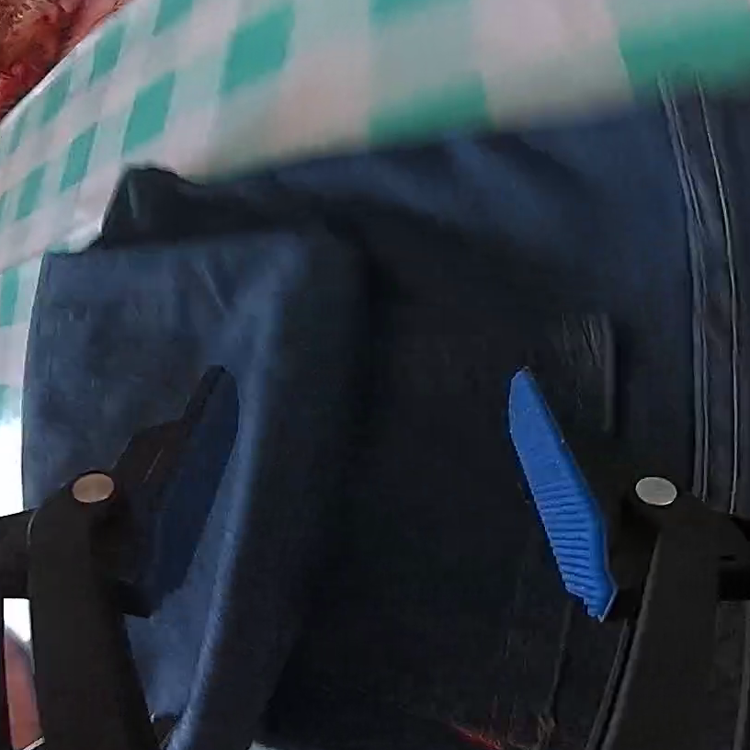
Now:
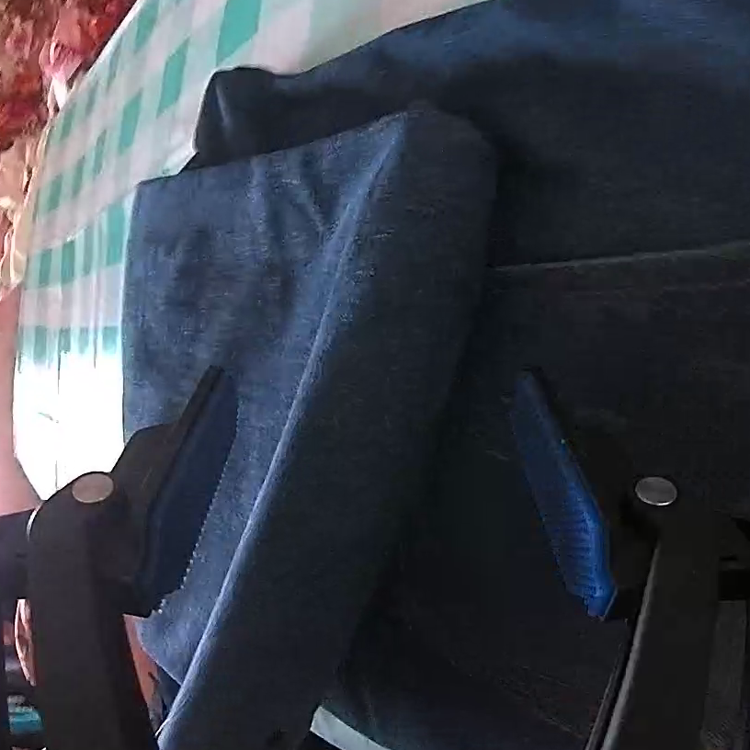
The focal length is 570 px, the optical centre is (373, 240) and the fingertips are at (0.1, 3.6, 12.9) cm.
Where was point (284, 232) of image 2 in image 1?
[190, 312]
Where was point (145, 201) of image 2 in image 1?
[56, 271]
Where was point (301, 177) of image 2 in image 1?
[205, 268]
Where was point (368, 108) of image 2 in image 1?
[253, 217]
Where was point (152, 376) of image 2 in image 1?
[59, 426]
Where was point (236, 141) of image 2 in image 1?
[141, 229]
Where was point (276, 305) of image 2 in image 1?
[180, 373]
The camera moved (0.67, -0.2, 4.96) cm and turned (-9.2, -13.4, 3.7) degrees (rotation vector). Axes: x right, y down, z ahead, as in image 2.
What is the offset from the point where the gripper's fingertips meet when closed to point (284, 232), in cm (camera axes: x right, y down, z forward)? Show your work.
Same point in image 1: (190, 312)
Lens distortion: too large to triangulate
Estimated depth ~ 19.0 cm
Right of the camera = (x - centre x) * depth / focal length = (284 - 373) * 19.0 / 570 = -3.0 cm
Down from the camera = (y - centre y) * depth / focal length = (232 - 240) * 19.0 / 570 = -0.3 cm
Offset = (right, down, depth) - fingertips = (-3.0, -0.3, 19.0) - (0.1, 3.6, 12.9) = (-3.1, -3.9, 6.1) cm
Would the fingertips close on that exact spot? no
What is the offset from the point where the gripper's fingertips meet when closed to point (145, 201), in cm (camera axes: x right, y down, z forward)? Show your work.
Same point in image 1: (56, 271)
Lens distortion: too large to triangulate
Estimated depth ~ 27.2 cm
Right of the camera ~ -11.5 cm
Down from the camera ~ -1.9 cm
Offset = (right, down, depth) - fingertips = (-11.5, -1.9, 27.2) - (0.1, 3.6, 12.9) = (-11.6, -5.5, 14.3) cm
Would the fingertips close on that exact spot? no
